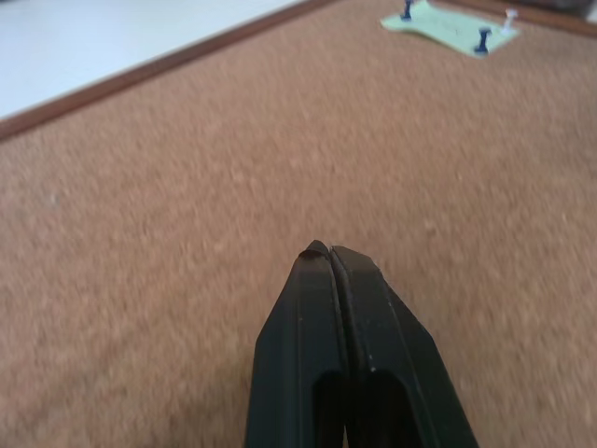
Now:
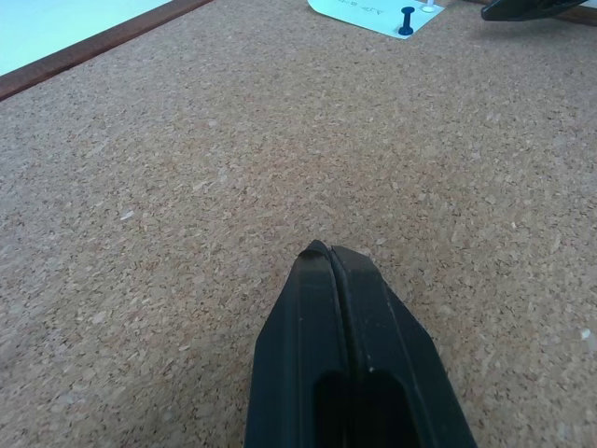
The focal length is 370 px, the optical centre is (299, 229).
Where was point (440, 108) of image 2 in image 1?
[507, 118]
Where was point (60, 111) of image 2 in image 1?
[182, 96]
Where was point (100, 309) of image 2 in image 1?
[217, 242]
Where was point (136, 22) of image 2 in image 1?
[242, 29]
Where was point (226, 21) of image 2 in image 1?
[318, 32]
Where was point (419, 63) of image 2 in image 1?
[490, 78]
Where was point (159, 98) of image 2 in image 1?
[262, 91]
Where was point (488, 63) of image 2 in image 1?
[557, 82]
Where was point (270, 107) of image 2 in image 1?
[355, 106]
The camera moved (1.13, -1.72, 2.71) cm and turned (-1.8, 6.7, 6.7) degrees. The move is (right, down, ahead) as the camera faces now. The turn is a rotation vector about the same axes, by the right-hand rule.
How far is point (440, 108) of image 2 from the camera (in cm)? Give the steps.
In image 1: (507, 118)
Lens distortion: small
Corrected for the turn = (507, 118) rotated by (1.8, -6.7, -6.7) degrees = (441, 91)
Disparity in y = 91 - 108 = -17 px
Pixels from centre = 91 - 229 = -138 px
Depth = (focal length * move down - pixels from centre * move ahead) / disparity = (370 * (-1.72) - (-138) * 2.71) / (-17) = (-636.4 - (-373.98)) / (-17) = -262.42 / (-17) = 15.4 cm
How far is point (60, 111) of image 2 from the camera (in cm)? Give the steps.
In image 1: (182, 96)
Lens distortion: small
Corrected for the turn = (182, 96) rotated by (1.8, -6.7, -6.7) degrees = (114, 94)
Disparity in x = 114 - 60 = 54 px
Pixels from centre = 114 - 299 = -185 px
Depth = (focal length * move right - pixels from centre * move ahead) / disparity = (370 * 1.13 - (-185) * 2.71) / 54 = (418.1 - (-501.35)) / 54 = 919.45 / 54 = 17.0 cm
